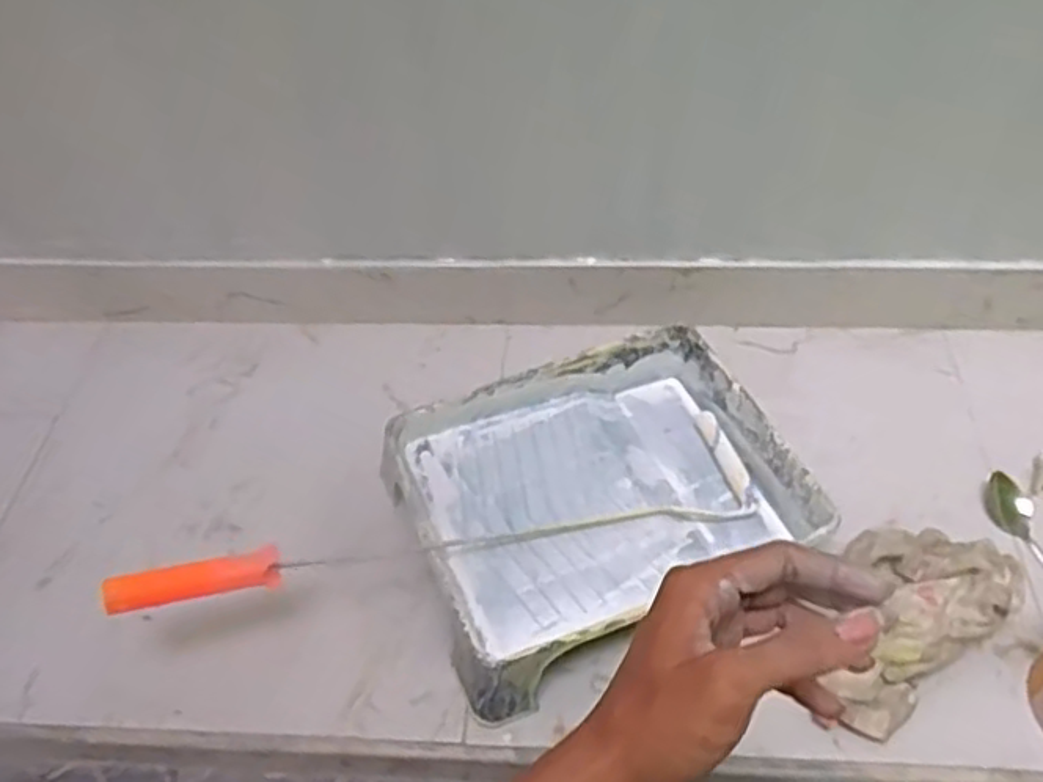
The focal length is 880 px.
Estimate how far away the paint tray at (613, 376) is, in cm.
84.4
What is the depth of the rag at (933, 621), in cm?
74.3
